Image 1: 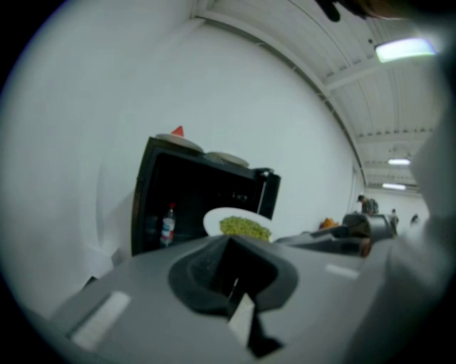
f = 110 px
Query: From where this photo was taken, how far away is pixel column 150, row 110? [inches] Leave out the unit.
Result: 19
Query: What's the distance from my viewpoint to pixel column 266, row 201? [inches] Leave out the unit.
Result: 13
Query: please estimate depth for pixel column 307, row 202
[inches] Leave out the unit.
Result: 40
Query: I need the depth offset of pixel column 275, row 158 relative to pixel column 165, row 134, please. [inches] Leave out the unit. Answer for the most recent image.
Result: 23
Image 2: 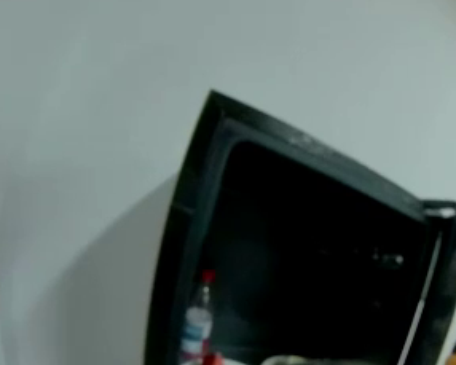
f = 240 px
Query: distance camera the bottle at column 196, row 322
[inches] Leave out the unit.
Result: 17
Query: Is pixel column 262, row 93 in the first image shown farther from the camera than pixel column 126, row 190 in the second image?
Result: yes
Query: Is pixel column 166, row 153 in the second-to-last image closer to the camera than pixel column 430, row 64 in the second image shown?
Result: yes
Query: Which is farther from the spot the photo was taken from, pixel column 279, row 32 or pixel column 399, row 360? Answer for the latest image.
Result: pixel column 279, row 32
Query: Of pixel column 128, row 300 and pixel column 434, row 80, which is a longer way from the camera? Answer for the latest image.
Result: pixel column 434, row 80
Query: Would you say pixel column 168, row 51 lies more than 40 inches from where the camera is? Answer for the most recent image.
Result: no
